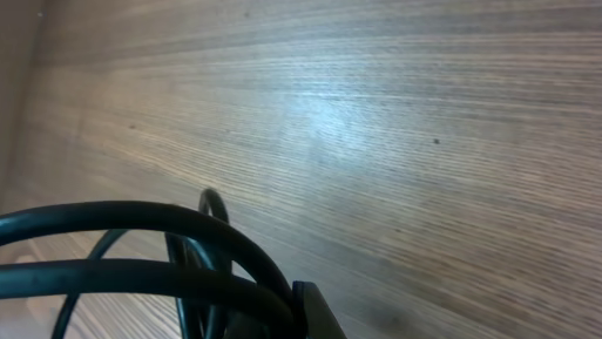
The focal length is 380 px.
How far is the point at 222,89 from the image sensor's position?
1.192ft

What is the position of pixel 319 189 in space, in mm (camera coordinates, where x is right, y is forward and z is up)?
(14, 288, -15)

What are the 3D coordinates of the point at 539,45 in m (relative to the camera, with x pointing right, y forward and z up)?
(0.134, 0.216, 0.070)

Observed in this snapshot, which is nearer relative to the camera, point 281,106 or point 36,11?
point 281,106

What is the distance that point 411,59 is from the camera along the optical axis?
0.848 ft

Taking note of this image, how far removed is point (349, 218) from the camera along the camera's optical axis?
0.891ft

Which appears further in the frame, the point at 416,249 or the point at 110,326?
the point at 110,326

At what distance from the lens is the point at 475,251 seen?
0.733 ft

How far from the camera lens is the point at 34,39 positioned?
666 millimetres

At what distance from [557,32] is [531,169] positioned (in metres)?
0.077

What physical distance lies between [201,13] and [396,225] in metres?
0.301

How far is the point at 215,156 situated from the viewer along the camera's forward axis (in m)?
0.358

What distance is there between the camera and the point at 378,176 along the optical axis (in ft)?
0.861

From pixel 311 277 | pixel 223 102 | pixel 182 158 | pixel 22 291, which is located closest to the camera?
pixel 22 291

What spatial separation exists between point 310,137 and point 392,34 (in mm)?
96

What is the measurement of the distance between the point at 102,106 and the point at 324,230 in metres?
0.376

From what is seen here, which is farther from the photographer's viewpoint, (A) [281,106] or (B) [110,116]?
(B) [110,116]

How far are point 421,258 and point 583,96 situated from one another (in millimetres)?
125

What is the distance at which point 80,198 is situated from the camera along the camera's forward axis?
0.502 meters

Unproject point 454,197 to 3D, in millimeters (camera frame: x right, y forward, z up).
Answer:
(93, 233, -17)

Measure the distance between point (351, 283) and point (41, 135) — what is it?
0.586 m

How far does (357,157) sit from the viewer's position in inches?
10.76

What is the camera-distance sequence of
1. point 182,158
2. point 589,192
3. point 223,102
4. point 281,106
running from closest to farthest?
point 589,192
point 281,106
point 223,102
point 182,158
